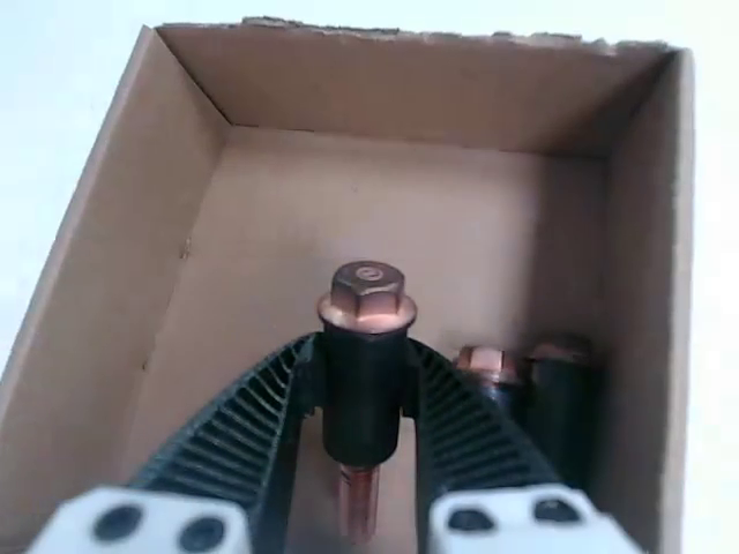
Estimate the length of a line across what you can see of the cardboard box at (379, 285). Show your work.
Physical span ≈ 16.5 cm
Edge pixels: (38, 285), (688, 286)
Span in the image = √((688 − 38)² + (286 − 285)²) = 650 px
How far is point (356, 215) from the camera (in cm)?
18.5
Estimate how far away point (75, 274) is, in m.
0.150
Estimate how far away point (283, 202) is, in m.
0.192
